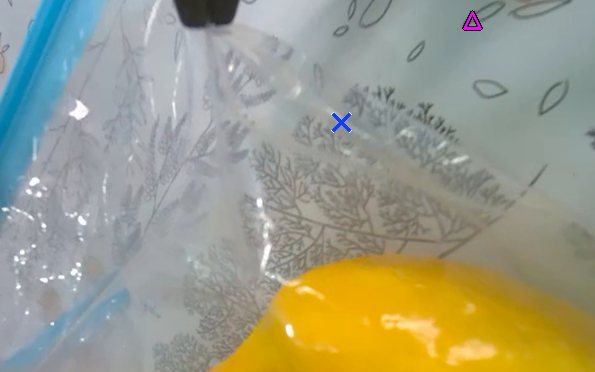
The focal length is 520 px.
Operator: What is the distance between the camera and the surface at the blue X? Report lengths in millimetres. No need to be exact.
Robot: About 145 mm.
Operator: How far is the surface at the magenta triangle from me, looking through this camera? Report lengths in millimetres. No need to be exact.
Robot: About 127 mm.
